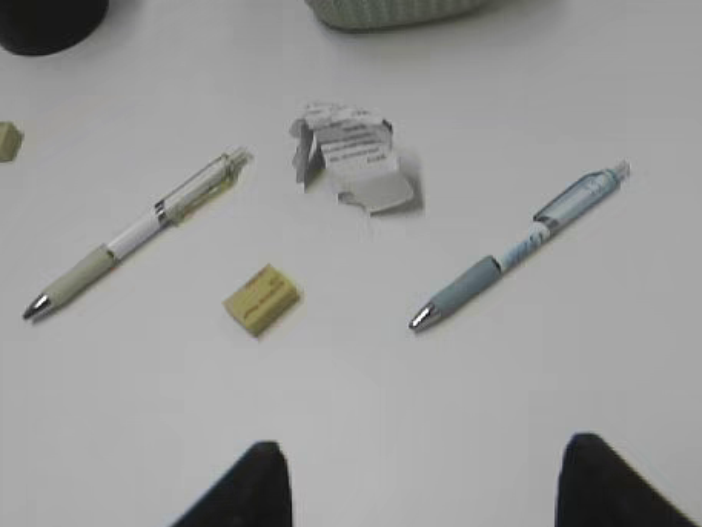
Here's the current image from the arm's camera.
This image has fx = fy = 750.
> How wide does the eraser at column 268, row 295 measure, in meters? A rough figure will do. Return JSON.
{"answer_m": 0.02}
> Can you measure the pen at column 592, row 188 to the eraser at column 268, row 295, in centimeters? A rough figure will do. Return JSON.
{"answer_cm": 17}
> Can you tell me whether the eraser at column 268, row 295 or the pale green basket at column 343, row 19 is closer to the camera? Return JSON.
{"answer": "eraser"}
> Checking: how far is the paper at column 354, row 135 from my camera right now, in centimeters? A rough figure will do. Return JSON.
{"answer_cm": 39}
